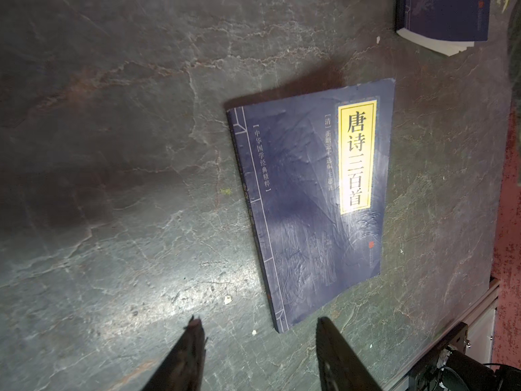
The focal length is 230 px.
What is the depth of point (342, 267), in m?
0.24
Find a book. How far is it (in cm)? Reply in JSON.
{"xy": [311, 142], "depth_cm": 18.8}
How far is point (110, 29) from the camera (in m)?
0.13
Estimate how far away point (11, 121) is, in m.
0.11
